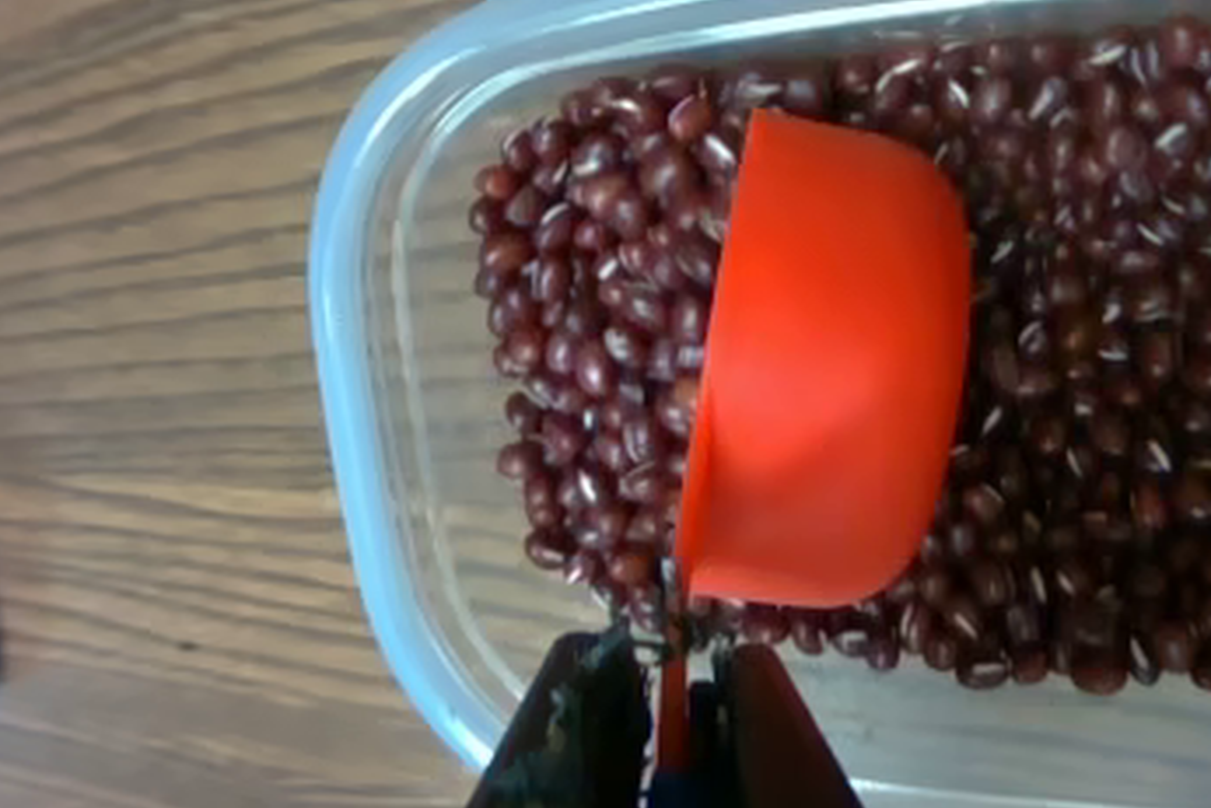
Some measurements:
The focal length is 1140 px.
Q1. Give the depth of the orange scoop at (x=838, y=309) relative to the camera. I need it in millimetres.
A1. 125 mm

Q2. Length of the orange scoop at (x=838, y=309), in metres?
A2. 0.057 m

